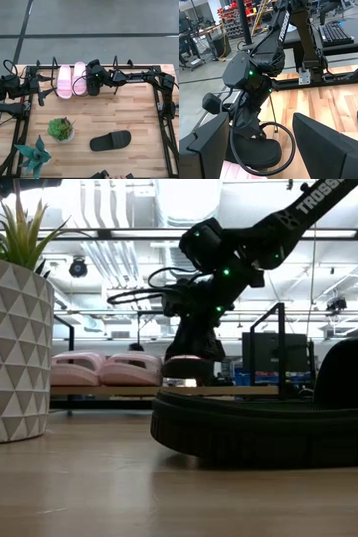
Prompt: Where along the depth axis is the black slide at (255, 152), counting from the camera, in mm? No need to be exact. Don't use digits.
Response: four hundred twenty-two millimetres

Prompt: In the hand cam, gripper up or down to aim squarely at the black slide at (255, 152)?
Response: down

